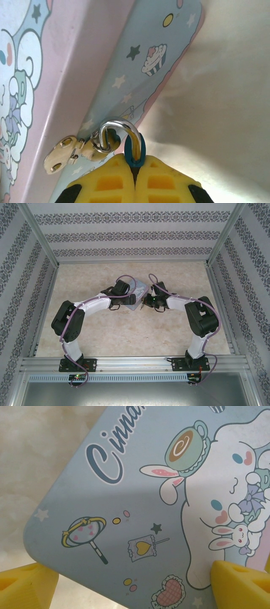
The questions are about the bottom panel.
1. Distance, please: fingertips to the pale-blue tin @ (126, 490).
I estimate 45 mm.
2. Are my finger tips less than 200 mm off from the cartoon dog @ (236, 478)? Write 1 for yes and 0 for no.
1
